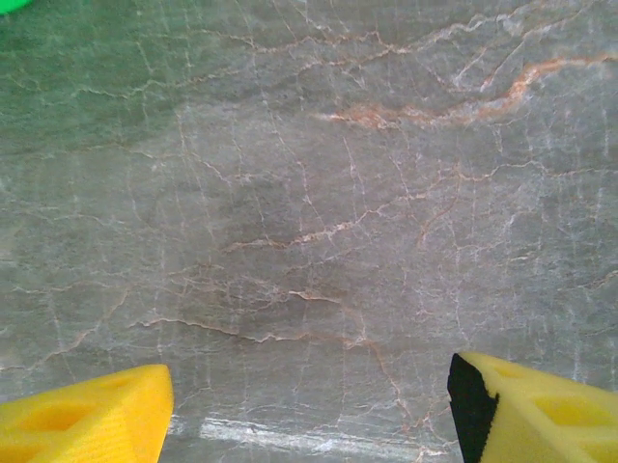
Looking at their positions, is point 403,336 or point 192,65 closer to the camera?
point 192,65

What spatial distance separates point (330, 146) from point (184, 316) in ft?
0.322

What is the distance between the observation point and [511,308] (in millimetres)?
185

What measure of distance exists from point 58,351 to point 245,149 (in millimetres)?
116

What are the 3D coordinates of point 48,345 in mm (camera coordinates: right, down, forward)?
(-107, 48, 158)

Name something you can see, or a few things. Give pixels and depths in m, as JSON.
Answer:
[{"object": "table", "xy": [309, 194], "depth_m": 0.168}]

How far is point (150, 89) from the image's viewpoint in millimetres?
156

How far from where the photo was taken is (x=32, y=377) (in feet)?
0.518

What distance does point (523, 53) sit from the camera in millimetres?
176

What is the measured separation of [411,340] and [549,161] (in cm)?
10.9

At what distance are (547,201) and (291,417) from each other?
0.160 metres

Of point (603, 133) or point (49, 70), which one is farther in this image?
point (603, 133)

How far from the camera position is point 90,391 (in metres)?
0.075

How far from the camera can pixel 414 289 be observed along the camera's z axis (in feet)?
0.581

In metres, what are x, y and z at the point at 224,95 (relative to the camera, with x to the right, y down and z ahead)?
(-0.034, -0.058, 0.160)

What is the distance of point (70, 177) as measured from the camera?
0.507ft

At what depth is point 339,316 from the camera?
173 millimetres
